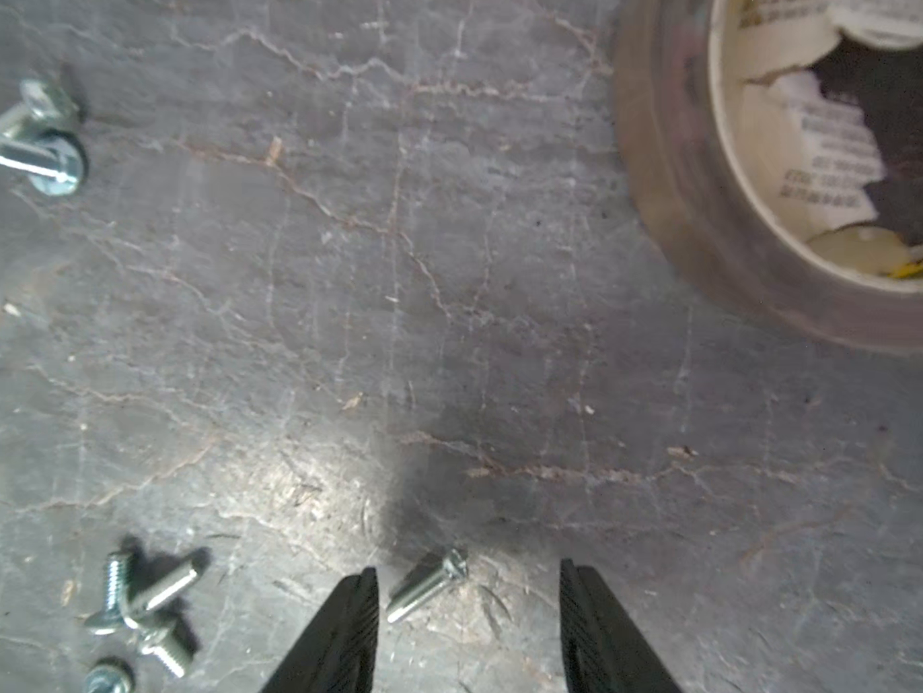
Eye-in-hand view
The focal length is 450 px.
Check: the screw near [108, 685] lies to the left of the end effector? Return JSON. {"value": true}
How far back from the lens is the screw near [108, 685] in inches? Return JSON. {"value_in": 4}
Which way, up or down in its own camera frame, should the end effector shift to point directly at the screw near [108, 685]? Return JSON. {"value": "down"}
